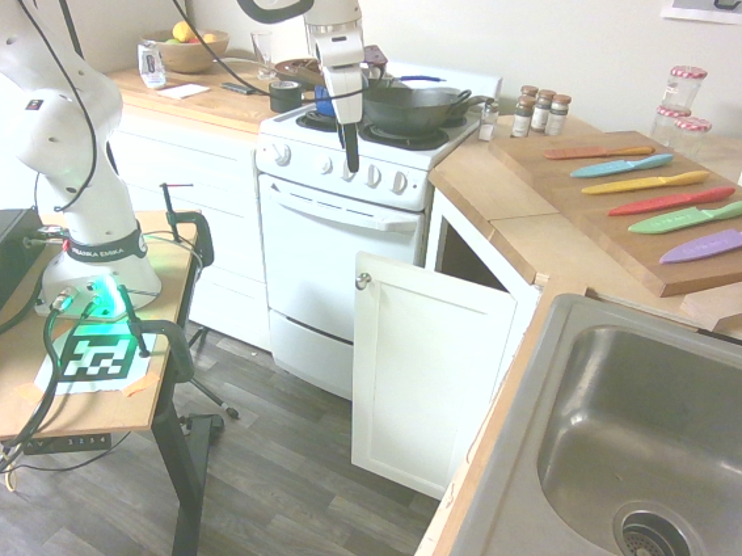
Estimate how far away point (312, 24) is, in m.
0.756
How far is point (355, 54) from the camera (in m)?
0.729
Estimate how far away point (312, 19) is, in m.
0.743
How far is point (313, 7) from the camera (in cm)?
72.6
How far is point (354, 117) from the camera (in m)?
0.773
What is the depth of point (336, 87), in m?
0.744
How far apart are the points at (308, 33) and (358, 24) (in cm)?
7.5
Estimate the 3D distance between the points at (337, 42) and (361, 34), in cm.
4.7
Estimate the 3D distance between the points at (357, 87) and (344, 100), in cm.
2.6
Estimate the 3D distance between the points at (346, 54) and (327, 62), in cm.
3.0
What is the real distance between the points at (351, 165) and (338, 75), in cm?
16.4
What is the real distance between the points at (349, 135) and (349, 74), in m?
0.108
